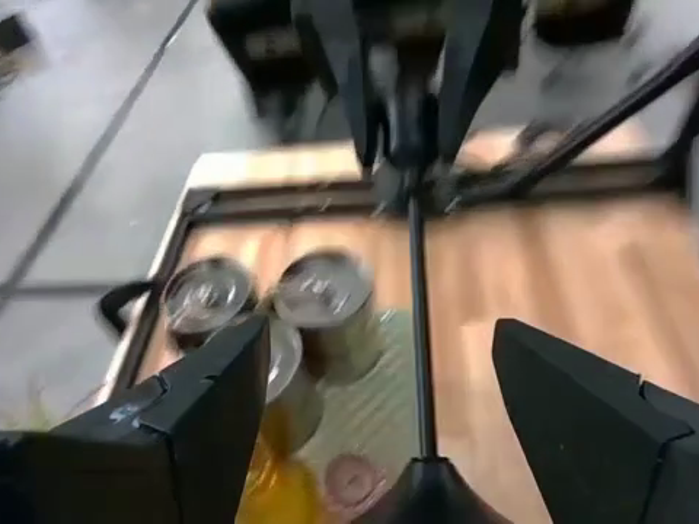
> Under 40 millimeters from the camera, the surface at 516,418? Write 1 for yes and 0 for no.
0
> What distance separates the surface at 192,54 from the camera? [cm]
Approximately 325.6 centimeters.
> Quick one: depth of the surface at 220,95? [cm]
Estimated at 283.4 centimeters.
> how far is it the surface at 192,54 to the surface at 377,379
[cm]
I get 342.7 centimeters.
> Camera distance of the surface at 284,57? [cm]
About 25.2 centimeters from the camera.
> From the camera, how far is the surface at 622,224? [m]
Somewhere near 0.665 meters.
